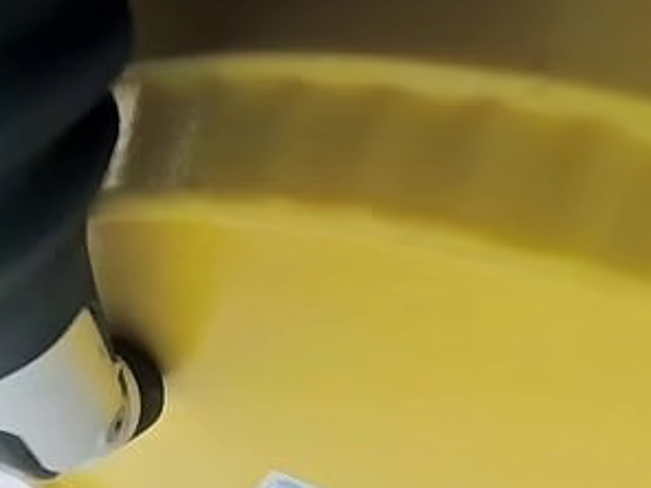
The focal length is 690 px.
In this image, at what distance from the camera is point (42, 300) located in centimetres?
7.5

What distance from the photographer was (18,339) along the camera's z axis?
0.251 feet

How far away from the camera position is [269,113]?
69 mm

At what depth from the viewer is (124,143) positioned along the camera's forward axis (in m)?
0.07

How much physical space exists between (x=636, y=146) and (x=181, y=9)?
47 mm

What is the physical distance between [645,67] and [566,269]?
0.83 inches

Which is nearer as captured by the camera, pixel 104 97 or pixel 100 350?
pixel 104 97

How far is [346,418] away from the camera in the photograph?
118 mm

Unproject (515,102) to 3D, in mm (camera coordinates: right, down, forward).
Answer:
(17, -13, 66)

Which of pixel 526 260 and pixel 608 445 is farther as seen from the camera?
pixel 608 445

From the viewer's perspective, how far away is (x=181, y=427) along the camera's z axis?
0.456 feet

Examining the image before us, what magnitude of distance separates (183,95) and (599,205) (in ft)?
0.14

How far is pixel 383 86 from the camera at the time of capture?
6.8 cm

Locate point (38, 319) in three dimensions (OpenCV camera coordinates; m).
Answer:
(-0.033, 0.009, 0.076)

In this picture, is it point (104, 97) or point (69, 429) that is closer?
point (104, 97)

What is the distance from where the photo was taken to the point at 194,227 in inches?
3.23

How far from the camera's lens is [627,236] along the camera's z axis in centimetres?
6.4

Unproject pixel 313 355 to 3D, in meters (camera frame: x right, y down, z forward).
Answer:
(-0.002, 0.017, 0.105)

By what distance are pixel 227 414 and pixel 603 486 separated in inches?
2.51

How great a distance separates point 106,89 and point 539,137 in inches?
1.57
